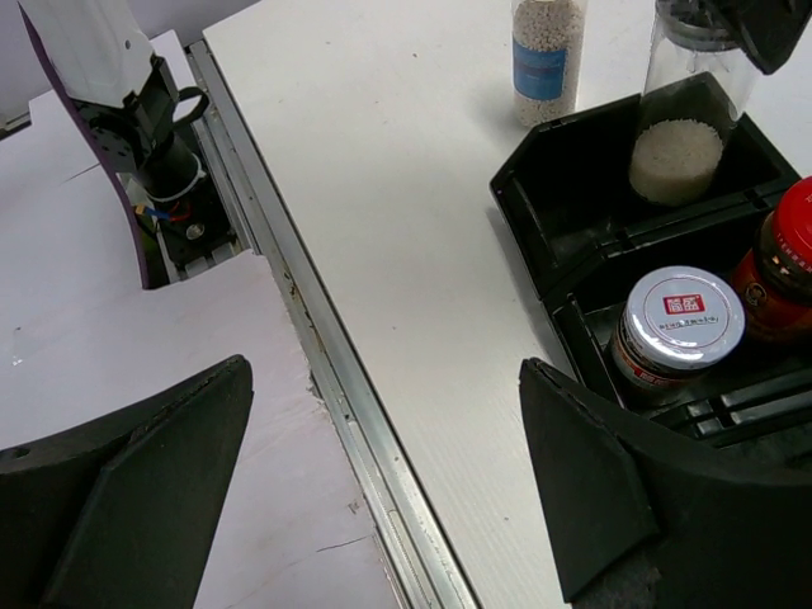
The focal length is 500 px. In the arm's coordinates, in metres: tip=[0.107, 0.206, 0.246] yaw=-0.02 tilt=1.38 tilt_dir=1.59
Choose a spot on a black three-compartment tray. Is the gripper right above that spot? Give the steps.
Black three-compartment tray: at (590, 246)
Where the gripper would land: (461, 488)
Gap right in the image ≈ 0.101 m
Gap up in the image ≈ 0.143 m
Image right, in the arm's axes = (cos(yaw), sin(yaw)) = (cos(-0.02), sin(-0.02)) = (1.000, -0.020)
Image up, in the arm's axes = (-sin(yaw), cos(yaw)) = (0.020, 1.000)
Move = gap right · image right + gap up · image up = 0.101 · (1.000, -0.020) + 0.143 · (0.020, 1.000) = (0.104, 0.141) m
Goal = tip + move = (0.107, 0.206) + (0.104, 0.141) = (0.211, 0.347) m
Distance to move = √(0.104² + 0.141²) = 0.175 m
Lined up (within 0.02 m)? 0.175 ≥ 0.02, so no
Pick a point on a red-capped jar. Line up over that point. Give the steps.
Red-capped jar: at (770, 282)
Where the gripper would land: (461, 488)
Gap right in the image ≈ 0.186 m
Gap up in the image ≈ 0.091 m
Image right, in the arm's axes = (cos(yaw), sin(yaw)) = (cos(-0.02), sin(-0.02)) = (1.000, -0.020)
Image up, in the arm's axes = (-sin(yaw), cos(yaw)) = (0.020, 1.000)
Move = gap right · image right + gap up · image up = 0.186 · (1.000, -0.020) + 0.091 · (0.020, 1.000) = (0.188, 0.087) m
Goal = tip + move = (0.107, 0.206) + (0.188, 0.087) = (0.295, 0.293) m
Distance to move = √(0.188² + 0.087²) = 0.207 m
Already lined up (within 0.02 m)? 0.207 ≥ 0.02, so no
